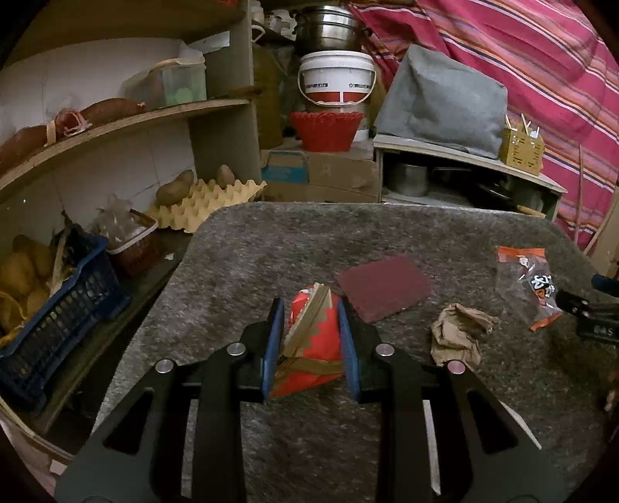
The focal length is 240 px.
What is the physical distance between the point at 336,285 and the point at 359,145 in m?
0.674

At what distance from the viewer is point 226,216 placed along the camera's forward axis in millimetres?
363

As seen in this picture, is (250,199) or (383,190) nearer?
(250,199)

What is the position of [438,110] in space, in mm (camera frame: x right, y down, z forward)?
(438, -465, 628)

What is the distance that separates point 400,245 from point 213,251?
0.241 metres

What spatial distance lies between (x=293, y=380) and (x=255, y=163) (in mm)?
669

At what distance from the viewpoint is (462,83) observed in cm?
53.0

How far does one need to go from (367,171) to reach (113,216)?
61.8 cm

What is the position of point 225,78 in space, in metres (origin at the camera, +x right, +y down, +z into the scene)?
(-0.245, -0.494, 0.540)

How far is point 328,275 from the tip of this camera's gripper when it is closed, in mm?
123

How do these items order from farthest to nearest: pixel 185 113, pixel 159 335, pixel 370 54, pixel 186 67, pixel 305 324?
pixel 370 54 > pixel 185 113 > pixel 186 67 > pixel 159 335 > pixel 305 324

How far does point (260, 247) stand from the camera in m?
0.294

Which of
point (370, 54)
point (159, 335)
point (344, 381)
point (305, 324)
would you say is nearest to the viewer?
point (305, 324)

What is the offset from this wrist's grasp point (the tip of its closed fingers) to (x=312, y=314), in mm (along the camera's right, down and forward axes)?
(2, -2, -17)

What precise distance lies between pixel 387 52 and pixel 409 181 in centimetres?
64.8

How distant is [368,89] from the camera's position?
29.69 inches

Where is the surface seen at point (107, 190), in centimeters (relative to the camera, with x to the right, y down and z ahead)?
(-52.4, -14.8, 44.2)

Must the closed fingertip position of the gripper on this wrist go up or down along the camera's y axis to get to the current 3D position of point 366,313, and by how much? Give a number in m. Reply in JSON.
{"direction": "down", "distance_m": 0.025}

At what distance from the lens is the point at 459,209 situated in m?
0.359

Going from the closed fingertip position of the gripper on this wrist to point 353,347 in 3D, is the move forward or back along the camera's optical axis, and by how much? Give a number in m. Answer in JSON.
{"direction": "back", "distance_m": 0.051}

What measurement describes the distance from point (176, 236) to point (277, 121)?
55.1 centimetres

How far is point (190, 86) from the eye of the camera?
420mm

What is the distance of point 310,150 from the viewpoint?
2.296 feet

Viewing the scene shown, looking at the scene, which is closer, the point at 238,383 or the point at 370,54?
the point at 238,383

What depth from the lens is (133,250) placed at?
0.367 meters

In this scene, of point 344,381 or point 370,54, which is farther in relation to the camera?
point 370,54

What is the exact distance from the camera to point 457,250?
0.275m
